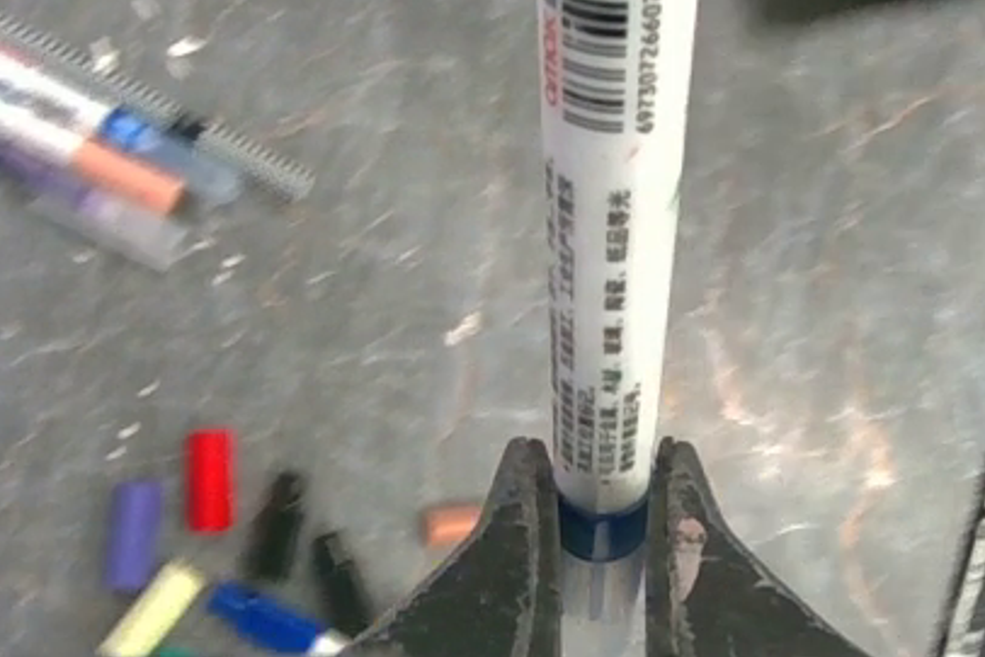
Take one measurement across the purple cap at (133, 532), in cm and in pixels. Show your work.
Real size ≈ 3.2 cm
Edges: (128, 593), (139, 482)
Size in the image = sqrt((139 - 128)^2 + (593 - 482)^2) = 112 px
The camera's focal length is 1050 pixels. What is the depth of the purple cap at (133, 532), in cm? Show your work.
Distance from the camera = focal length * real size / size in the image = 1050 * 3.2 / 112 = 30.0 cm
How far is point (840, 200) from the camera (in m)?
0.412
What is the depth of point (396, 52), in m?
0.363
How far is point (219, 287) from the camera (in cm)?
33.2
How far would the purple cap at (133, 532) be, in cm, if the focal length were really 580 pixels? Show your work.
Distance from the camera = focal length * real size / size in the image = 580 * 3.2 / 112 = 16.6 cm
